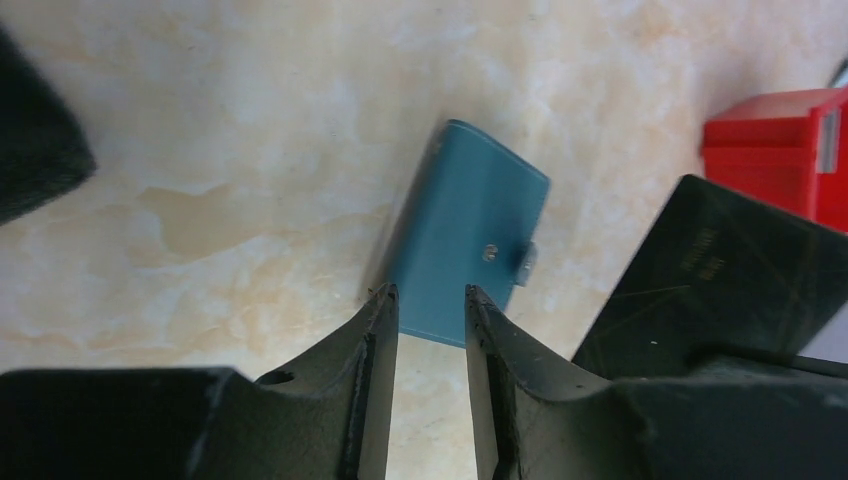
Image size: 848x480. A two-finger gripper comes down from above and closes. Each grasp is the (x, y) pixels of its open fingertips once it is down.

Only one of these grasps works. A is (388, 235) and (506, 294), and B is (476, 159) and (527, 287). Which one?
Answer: A

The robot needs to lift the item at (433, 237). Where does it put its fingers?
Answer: [[379, 245], [491, 311]]

